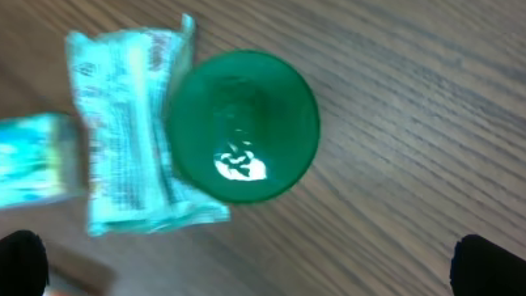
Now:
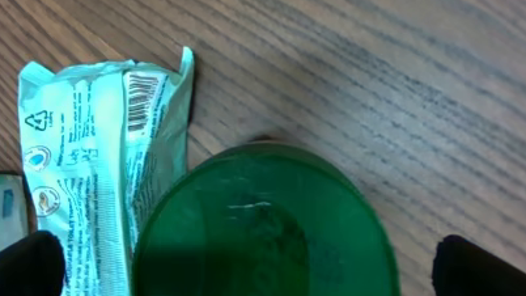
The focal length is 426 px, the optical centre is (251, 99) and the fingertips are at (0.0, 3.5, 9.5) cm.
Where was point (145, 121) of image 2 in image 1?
[162, 62]
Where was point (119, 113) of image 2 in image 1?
[143, 59]
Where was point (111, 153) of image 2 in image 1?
[139, 85]
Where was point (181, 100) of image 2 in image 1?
[186, 51]
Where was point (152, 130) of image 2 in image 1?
[168, 67]
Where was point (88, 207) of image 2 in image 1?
[125, 121]
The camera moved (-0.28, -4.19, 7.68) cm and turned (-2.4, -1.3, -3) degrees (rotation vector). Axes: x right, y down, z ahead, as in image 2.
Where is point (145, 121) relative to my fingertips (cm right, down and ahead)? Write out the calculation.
Same point in image 1: (162, 62)
Lens distortion: small
Without the rotation = (162, 62) rotated by (2.4, 1.3, 3) degrees = (174, 40)
Disparity in y = 40 - 121 = -81 px
Pixels from centre = 40 - 99 = -59 px
Depth = (focal length × move down - pixels from centre × move ahead) / disparity = (426 × (-4.19) - (-59) × 7.68) / (-81) = (-1784.94 - (-453.12)) / (-81) = -1331.82 / (-81) = 16.4 cm
Right of the camera = (x - centre x) × depth / focal length = (145 - 251) × 16.4 / 426 = -4.1 cm
Down from the camera = (y - centre y) × depth / focal length = (121 - 99) × 16.4 / 426 = 0.8 cm
Offset = (right, down, depth) - fingertips = (-4.1, 0.8, 16.4) - (0.0, 3.5, 9.5) = (-4.1, -2.7, 6.9) cm
Between the fingers? no
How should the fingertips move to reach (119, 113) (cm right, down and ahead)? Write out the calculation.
Same point in image 1: (143, 59)
Lens distortion: small
Without the rotation = (143, 59) rotated by (2.4, 1.3, 3) degrees = (155, 36)
Disparity in y = 36 - 113 = -77 px
Pixels from centre = 36 - 99 = -63 px
Depth = (focal length × move down - pixels from centre × move ahead) / disparity = (426 × (-4.19) - (-63) × 7.68) / (-77) = (-1784.94 - (-483.84)) / (-77) = -1301.1 / (-77) = 16.9 cm
Right of the camera = (x - centre x) × depth / focal length = (119 - 251) × 16.9 / 426 = -5.2 cm
Down from the camera = (y - centre y) × depth / focal length = (113 - 99) × 16.9 / 426 = 0.6 cm
Offset = (right, down, depth) - fingertips = (-5.2, 0.6, 16.9) - (0.0, 3.5, 9.5) = (-5.2, -2.9, 7.4) cm
Between the fingers? no
